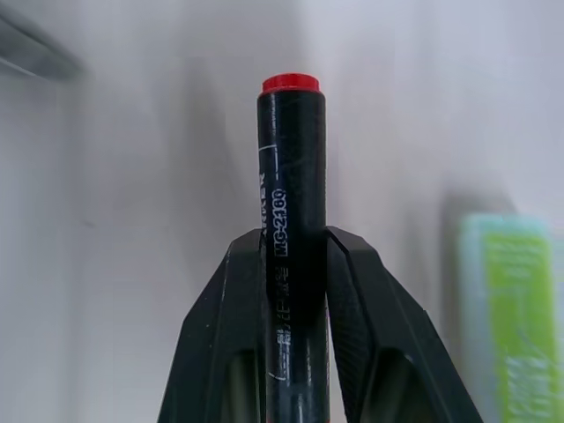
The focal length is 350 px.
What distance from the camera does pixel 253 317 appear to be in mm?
62

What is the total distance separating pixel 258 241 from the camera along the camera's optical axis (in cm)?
8.7

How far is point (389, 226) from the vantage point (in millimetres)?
145

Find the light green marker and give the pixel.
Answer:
(515, 313)

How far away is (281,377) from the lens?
9.0cm

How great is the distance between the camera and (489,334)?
129mm

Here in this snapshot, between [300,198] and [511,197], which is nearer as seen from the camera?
[300,198]

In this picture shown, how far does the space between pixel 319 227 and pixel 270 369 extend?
0.130 ft

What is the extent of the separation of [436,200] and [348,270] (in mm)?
91

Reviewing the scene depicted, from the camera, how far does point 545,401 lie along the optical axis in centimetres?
12.1

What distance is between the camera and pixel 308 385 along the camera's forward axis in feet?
0.297

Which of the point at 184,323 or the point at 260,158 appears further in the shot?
the point at 260,158

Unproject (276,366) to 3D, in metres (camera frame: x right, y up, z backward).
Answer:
(0.000, -0.040, -0.091)

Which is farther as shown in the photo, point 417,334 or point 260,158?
point 260,158

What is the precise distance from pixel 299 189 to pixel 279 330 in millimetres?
37

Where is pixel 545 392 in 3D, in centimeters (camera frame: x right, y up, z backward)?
(9.4, -6.4, -12.1)

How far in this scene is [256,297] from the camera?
65 millimetres
